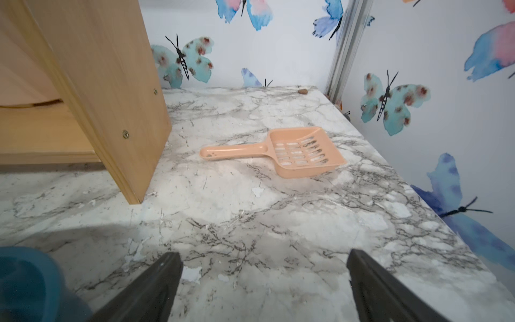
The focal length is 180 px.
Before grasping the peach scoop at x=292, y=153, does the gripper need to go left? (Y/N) N
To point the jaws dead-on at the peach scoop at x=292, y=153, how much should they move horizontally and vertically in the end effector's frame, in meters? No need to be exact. It's 0.05 meters right and 0.03 meters down.
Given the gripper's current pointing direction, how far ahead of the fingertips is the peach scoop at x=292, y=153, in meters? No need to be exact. 0.19 meters from the fingertips.
